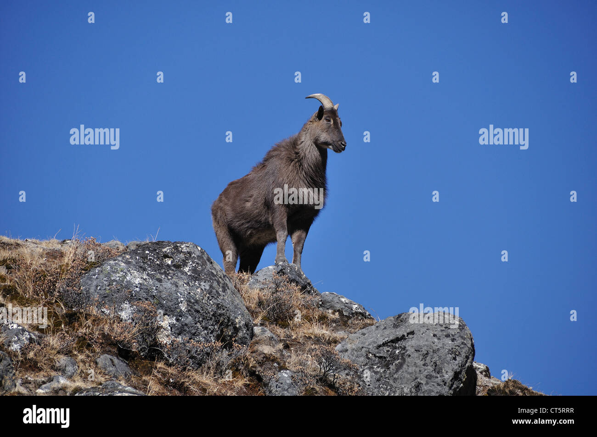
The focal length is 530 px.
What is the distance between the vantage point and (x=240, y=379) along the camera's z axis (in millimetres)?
6344

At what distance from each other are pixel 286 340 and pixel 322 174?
17.4 ft

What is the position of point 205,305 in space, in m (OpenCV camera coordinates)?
(-1.16, 1.08, 6.65)

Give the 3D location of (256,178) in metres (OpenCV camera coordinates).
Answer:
(-1.01, -0.96, 12.78)

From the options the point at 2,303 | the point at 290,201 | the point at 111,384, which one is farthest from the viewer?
the point at 290,201

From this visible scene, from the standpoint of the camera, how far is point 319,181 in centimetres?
1212

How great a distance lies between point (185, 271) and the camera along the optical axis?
6926 mm

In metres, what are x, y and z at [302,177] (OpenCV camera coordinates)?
(0.10, -0.93, 12.01)

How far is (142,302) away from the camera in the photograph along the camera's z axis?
6297 millimetres

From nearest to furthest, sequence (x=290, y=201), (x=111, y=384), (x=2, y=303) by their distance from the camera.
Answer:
(x=111, y=384)
(x=2, y=303)
(x=290, y=201)

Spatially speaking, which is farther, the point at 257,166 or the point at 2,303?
the point at 257,166

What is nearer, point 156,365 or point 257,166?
point 156,365

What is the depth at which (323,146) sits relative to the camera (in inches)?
480

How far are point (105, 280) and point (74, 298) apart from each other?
394mm

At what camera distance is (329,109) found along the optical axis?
12227 mm

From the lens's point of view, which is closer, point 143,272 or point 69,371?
point 69,371

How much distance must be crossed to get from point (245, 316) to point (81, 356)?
2304 mm

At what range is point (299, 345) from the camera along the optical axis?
7707mm

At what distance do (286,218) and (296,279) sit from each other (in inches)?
87.0

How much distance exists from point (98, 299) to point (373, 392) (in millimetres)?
3471

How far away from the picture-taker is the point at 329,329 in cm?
845

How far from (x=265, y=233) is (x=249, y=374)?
20.3 ft

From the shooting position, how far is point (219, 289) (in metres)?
7.02
